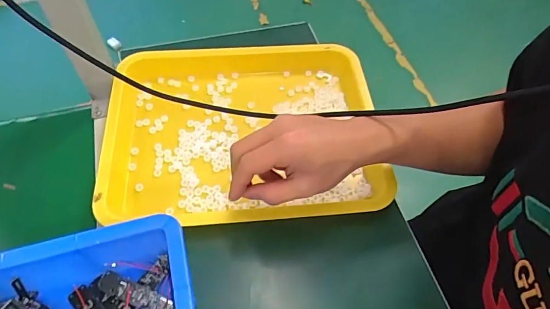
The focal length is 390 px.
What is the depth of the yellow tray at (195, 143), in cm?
48.8
